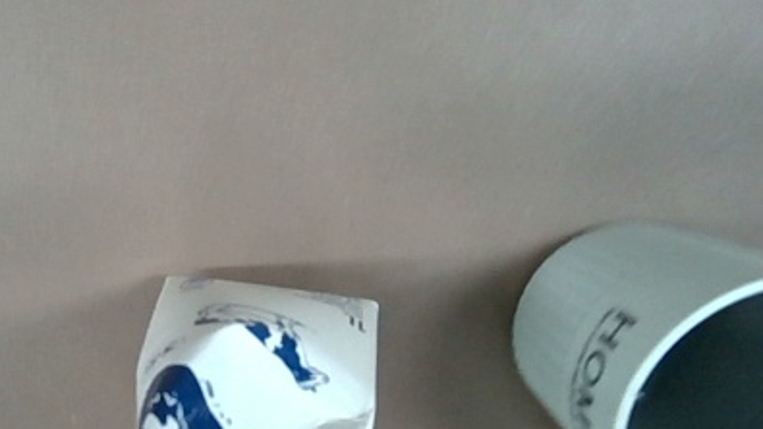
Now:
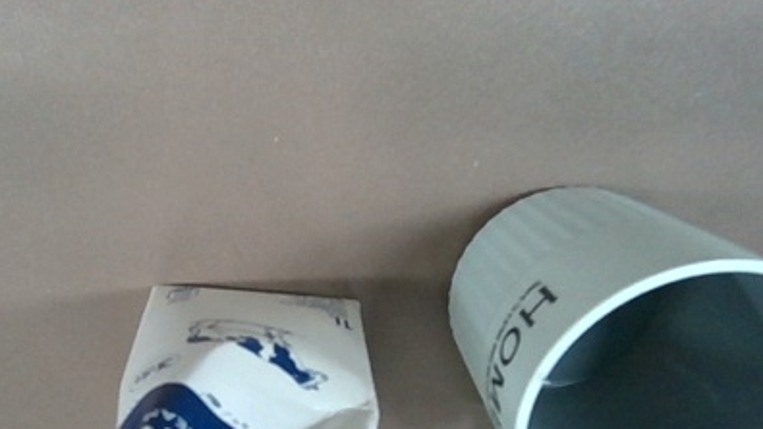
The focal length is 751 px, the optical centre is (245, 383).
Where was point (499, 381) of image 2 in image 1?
[586, 401]
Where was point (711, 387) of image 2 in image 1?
out of view
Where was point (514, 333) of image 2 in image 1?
[597, 356]
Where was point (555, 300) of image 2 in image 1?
[634, 324]
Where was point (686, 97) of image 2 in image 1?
[714, 138]
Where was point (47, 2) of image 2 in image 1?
[136, 97]
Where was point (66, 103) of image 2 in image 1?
[154, 183]
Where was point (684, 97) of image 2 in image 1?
[712, 138]
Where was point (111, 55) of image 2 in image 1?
[194, 138]
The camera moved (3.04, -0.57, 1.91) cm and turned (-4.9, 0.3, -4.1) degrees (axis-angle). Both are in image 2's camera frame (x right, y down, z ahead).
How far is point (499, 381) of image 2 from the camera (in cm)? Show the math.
Match in image 1: (586, 401)
Lens distortion: small
With the camera's turn undone = (586, 401) rotated by (4.9, -0.3, 4.1) degrees = (581, 361)
Shift in x = 581 - 499 = 82 px
Pixels from centre = 581 - 245 = 336 px
Depth = (focal length · move right - pixels from centre · move ahead) / shift = (751 · 3.04 - 336 · 1.91) / 82 = (2283.04 - 641.76) / 82 = 1641.28 / 82 = 20.0 cm
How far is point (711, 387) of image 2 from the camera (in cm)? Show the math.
Match in image 1: out of view, so can't triangulate
Estimated depth ≈ 22.0 cm
